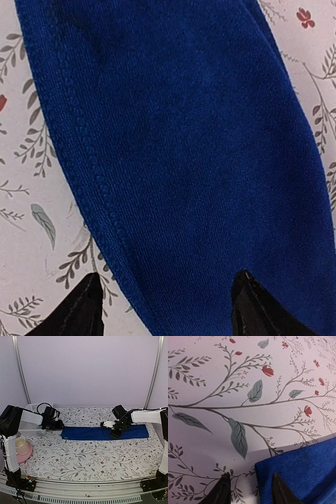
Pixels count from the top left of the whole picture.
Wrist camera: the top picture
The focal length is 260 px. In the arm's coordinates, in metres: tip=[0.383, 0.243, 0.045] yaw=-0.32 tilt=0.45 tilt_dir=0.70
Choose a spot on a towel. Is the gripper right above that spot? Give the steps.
Towel: pixel (185, 139)
Going straight down, the gripper lands at: (152, 253)
Error right in the image ≈ 0.019 m
Error up in the image ≈ 0.057 m
Image right, in the arm's axes = (cos(yaw), sin(yaw)) = (cos(-0.32), sin(-0.32)) = (0.949, -0.315)
Image up, in the arm's axes = (-sin(yaw), cos(yaw)) = (0.315, 0.949)
Move = error right · image right + error up · image up = 0.019 · (0.949, -0.315) + 0.057 · (0.315, 0.949) = (0.036, 0.048) m
Target = tip + move = (0.383, 0.243) + (0.036, 0.048) = (0.419, 0.291) m
Distance to move = √(0.036² + 0.048²) = 0.060 m
Lined up (within 0.02 m)? 0.060 ≥ 0.02, so no
